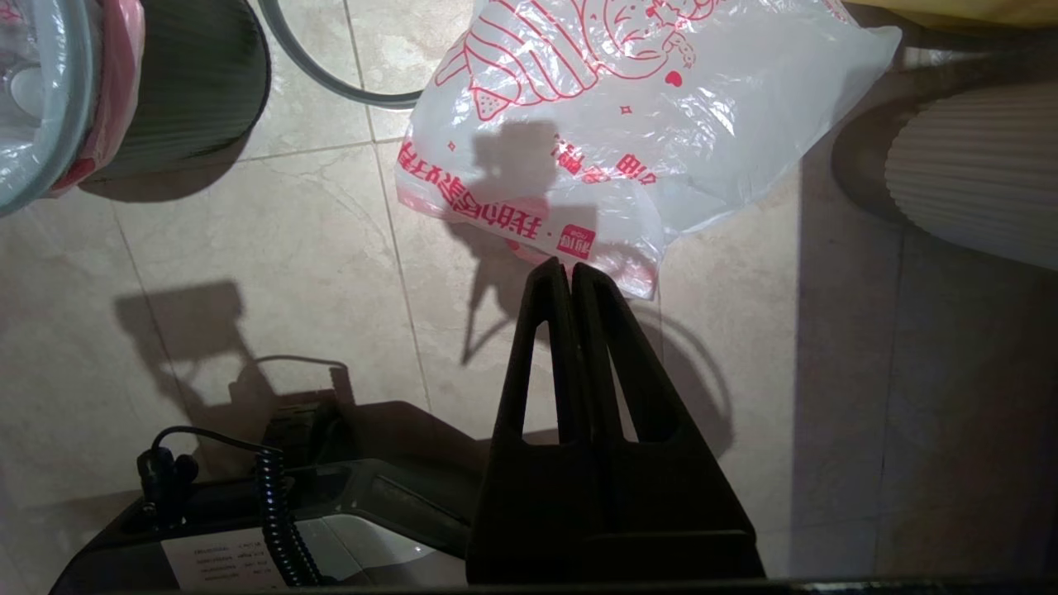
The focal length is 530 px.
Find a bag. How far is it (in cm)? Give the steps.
Location: (618, 114)
Endpoints: (460, 38), (785, 169)
Apparent span = sqrt((785 - 460)^2 + (169 - 38)^2) = 350 px
Physical span: about 33.4 cm
Distance from the camera = focal length * physical span / apparent span = 530 * 33.4 / 350 = 50.6 cm
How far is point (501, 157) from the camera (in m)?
0.504
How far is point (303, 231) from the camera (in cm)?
61.8
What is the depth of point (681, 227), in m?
0.566
